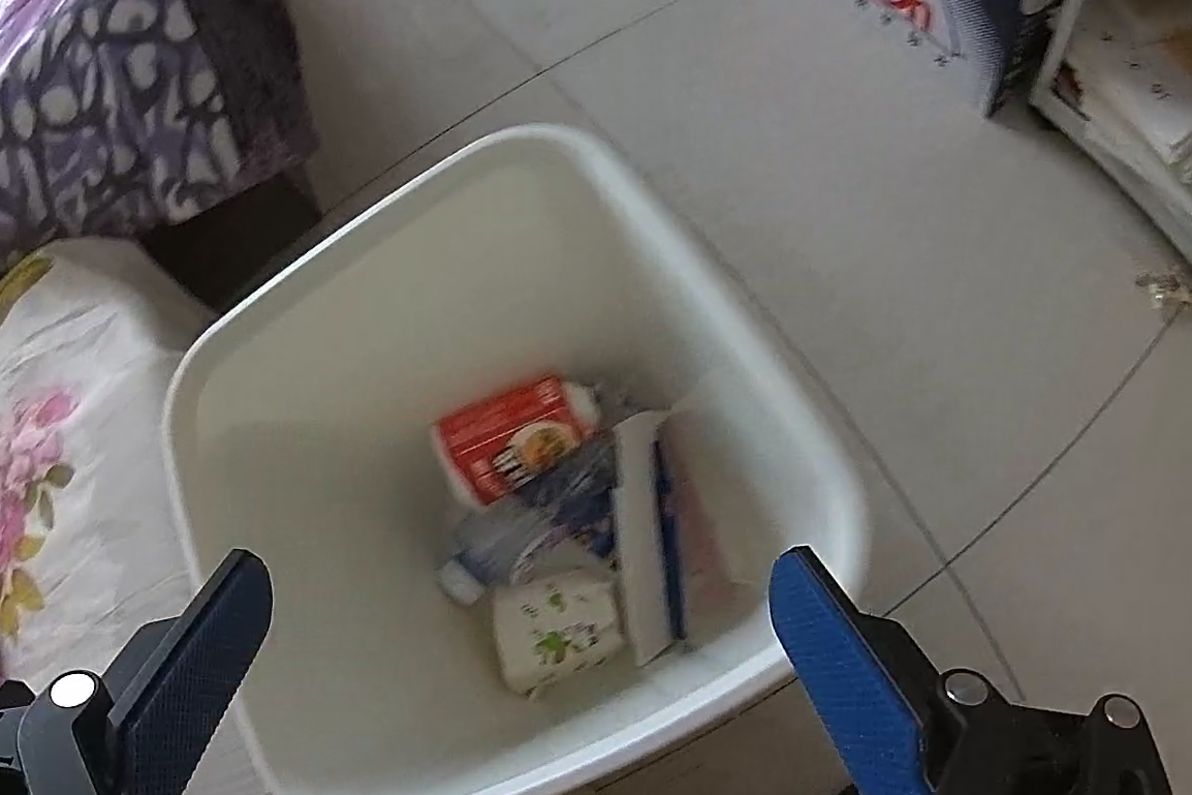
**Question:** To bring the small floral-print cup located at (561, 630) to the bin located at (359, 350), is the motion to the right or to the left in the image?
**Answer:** left

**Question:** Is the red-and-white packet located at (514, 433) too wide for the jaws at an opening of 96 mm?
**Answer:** No

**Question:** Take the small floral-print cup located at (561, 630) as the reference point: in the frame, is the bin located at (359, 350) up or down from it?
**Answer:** up

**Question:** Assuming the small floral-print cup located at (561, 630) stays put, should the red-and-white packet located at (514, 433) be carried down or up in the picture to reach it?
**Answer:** down

